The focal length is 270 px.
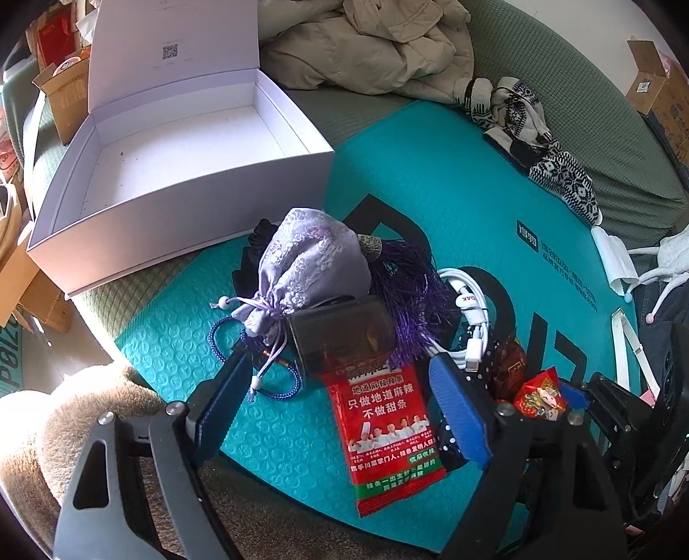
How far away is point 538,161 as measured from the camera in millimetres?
387

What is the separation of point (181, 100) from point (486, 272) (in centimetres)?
39.3

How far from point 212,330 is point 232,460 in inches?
3.05

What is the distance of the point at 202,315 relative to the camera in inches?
5.89

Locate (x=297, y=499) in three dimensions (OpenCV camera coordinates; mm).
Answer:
(-25, 122, 111)

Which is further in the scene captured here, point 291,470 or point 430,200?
point 430,200

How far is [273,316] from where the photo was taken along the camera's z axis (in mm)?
133

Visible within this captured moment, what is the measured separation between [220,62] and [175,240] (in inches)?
9.87

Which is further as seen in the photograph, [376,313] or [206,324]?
[206,324]

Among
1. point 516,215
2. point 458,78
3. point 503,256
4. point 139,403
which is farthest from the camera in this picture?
point 458,78

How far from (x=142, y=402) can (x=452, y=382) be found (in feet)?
0.538

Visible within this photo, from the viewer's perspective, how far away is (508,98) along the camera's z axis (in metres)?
0.389

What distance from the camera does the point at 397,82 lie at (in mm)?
370

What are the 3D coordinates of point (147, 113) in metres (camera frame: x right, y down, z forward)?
(-0.238, -0.203, 0.211)

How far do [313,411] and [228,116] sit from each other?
328 millimetres

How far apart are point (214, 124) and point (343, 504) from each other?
371mm

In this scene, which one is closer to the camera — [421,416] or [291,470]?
[291,470]

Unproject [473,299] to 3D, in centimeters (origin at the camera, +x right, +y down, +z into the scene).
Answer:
(9.0, 1.3, 17.2)

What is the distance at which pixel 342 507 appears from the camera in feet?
0.368

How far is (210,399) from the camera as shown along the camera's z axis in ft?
0.233

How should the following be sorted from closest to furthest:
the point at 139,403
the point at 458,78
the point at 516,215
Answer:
the point at 139,403, the point at 516,215, the point at 458,78

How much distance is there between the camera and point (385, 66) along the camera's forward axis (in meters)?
0.343

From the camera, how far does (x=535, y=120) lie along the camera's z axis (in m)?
0.375
